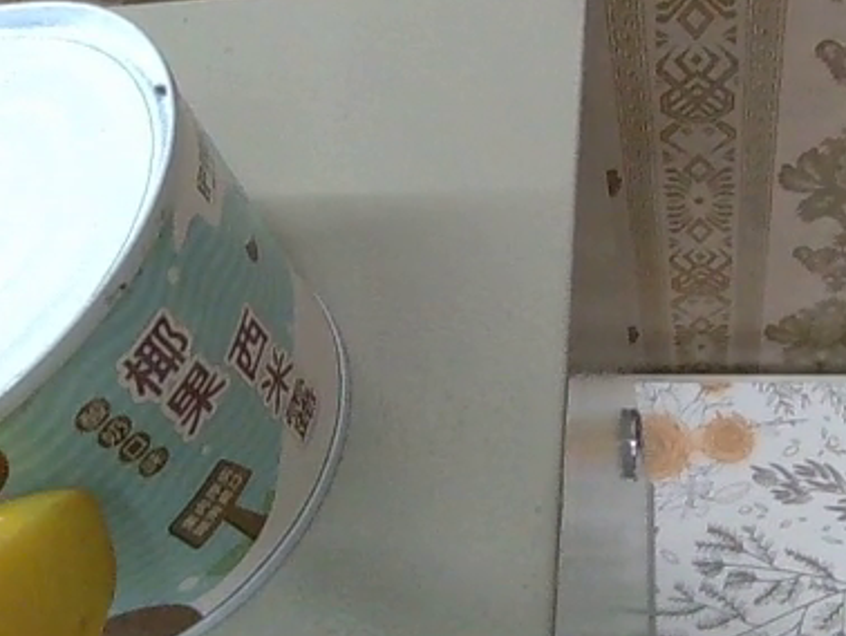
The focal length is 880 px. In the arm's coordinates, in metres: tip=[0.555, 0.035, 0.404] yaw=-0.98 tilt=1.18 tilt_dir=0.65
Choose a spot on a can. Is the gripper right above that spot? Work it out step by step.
Can: at (59, 301)
Where the gripper would land: (583, 624)
Error right in the image ≈ -0.044 m
Error up in the image ≈ 0.015 m
Image right, in the arm's axes = (cos(yaw), sin(yaw)) = (cos(-0.98), sin(-0.98)) = (0.557, -0.830)
Image up, in the arm's axes = (-sin(yaw), cos(yaw)) = (0.830, 0.557)
Move = error right × image right + error up × image up = -0.044 × (0.557, -0.830) + 0.015 × (0.830, 0.557) = (-0.012, 0.045) m
New position = tip + move = (0.555, 0.035) + (-0.012, 0.045) = (0.543, 0.080) m
Length of the move = √((-0.012)² + 0.045²) = 0.047 m
Lined up (within 0.02 m)? 0.047 ≥ 0.02, so no
